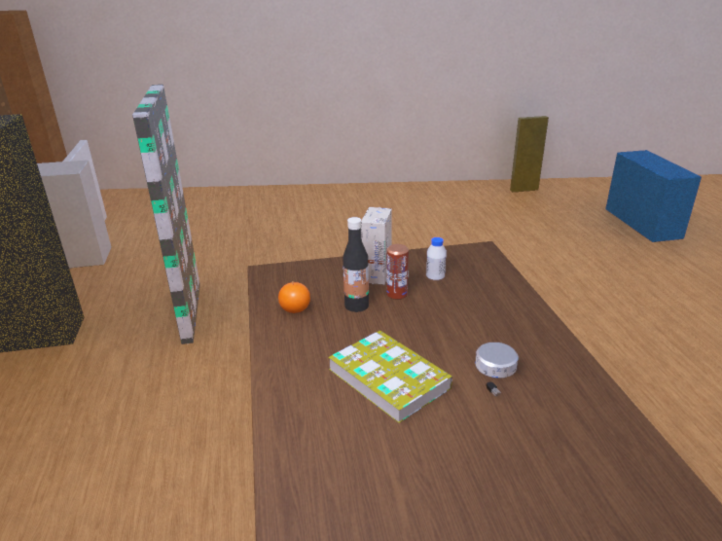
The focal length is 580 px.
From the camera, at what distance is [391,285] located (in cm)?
143.3

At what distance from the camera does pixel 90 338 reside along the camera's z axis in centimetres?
265.9

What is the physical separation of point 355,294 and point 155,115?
135.7cm

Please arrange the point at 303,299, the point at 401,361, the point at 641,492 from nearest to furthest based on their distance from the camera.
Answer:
1. the point at 641,492
2. the point at 401,361
3. the point at 303,299

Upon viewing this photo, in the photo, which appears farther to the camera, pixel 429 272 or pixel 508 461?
pixel 429 272

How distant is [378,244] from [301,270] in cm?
25.5

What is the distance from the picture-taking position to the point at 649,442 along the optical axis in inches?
39.98

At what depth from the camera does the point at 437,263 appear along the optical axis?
151.1 cm

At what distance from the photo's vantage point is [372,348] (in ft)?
4.01

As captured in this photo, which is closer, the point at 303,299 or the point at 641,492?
the point at 641,492

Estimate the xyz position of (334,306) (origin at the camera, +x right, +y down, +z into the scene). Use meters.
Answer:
(-0.066, 0.090, 1.428)

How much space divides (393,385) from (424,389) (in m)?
0.06

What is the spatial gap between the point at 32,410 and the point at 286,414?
162.8 cm

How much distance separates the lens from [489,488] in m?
0.94

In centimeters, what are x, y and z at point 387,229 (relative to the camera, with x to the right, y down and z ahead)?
(6.9, -10.6, 148.3)

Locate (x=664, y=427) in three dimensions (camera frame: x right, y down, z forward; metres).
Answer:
(1.108, 0.575, 2.085)

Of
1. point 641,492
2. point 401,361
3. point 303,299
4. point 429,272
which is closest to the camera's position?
point 641,492

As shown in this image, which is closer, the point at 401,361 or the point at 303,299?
the point at 401,361

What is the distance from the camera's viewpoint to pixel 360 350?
3.991 feet

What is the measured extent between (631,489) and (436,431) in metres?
0.33

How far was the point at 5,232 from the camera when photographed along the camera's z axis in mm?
2324

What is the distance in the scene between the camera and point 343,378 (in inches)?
46.47

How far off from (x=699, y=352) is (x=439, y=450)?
1967 mm
